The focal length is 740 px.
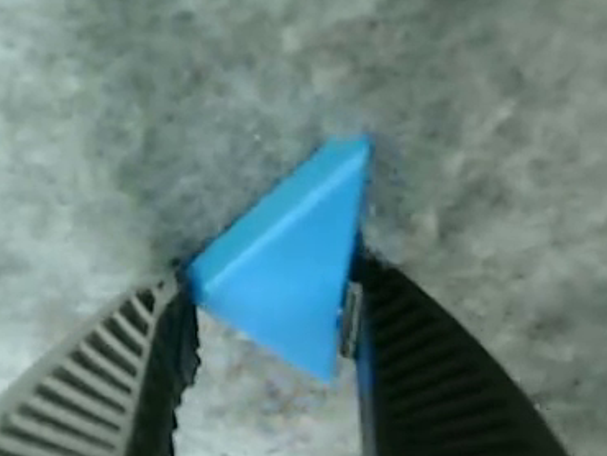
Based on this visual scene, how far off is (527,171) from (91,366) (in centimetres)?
6.7

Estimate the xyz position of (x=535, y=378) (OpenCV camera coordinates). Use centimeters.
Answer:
(4.2, 2.7, 13.9)

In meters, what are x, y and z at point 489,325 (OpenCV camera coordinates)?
(0.032, 0.017, 0.129)

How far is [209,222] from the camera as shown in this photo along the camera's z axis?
109 mm

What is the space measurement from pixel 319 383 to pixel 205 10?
0.238 feet

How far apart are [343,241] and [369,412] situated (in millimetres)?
25

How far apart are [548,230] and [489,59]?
0.107ft

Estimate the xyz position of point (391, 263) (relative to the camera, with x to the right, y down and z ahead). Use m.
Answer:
(0.014, 0.006, 0.118)

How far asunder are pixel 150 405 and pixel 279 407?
0.155 feet

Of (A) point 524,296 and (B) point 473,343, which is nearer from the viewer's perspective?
(B) point 473,343

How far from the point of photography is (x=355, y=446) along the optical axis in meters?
0.148

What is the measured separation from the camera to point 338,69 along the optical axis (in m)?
0.095

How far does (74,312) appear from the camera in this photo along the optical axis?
11.8 cm

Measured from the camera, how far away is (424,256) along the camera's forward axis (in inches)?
4.61

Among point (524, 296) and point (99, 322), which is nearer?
point (99, 322)

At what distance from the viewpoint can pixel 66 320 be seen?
0.119 metres

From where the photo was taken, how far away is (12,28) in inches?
3.45

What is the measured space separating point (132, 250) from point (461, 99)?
53 mm

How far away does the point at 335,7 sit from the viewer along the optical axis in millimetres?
90

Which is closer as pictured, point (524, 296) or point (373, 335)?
point (373, 335)

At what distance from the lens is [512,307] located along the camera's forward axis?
12.6 centimetres
